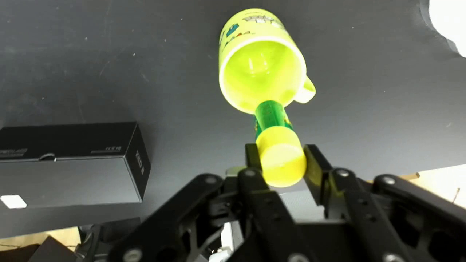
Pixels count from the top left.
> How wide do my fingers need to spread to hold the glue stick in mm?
26 mm
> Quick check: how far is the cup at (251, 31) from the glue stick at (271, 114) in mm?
103 mm
